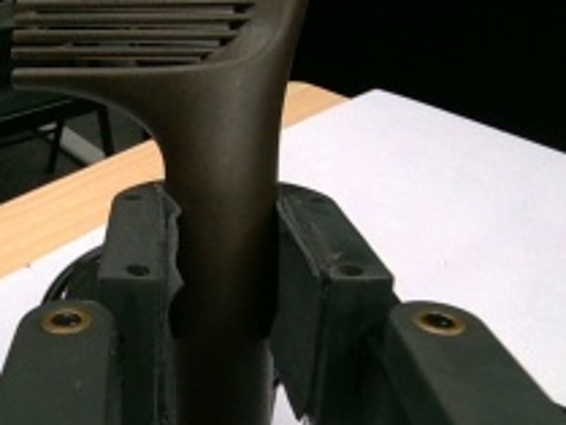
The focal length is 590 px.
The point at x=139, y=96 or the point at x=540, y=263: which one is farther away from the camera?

the point at x=540, y=263

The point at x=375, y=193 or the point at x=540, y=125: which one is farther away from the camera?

the point at x=540, y=125

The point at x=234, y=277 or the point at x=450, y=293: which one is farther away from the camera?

the point at x=450, y=293

